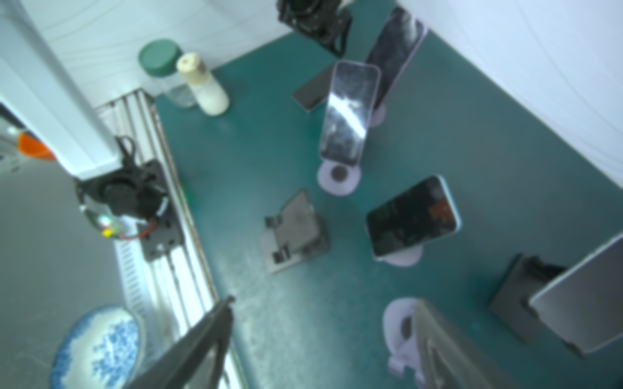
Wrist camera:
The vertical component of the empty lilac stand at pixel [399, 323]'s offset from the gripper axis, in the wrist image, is 24.3 cm down.
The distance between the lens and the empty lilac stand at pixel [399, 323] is 34.0 cm.
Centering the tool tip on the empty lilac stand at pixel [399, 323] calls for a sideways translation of 12.1 cm to the right.
